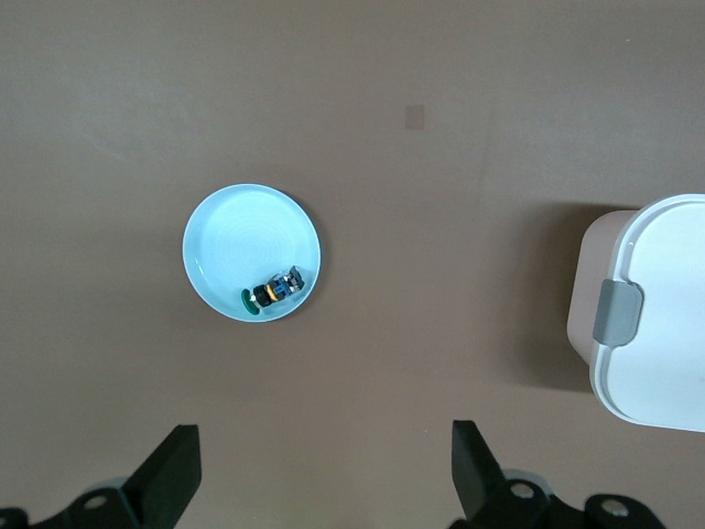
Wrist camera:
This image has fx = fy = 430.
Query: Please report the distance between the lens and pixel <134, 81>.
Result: 0.548 m
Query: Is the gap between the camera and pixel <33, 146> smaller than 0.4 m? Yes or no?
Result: no
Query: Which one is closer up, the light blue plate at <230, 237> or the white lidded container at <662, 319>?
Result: the white lidded container
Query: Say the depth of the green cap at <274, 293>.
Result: 0.550 m
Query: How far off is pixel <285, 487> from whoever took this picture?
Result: 0.650 m
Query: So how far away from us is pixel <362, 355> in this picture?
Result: 0.601 m
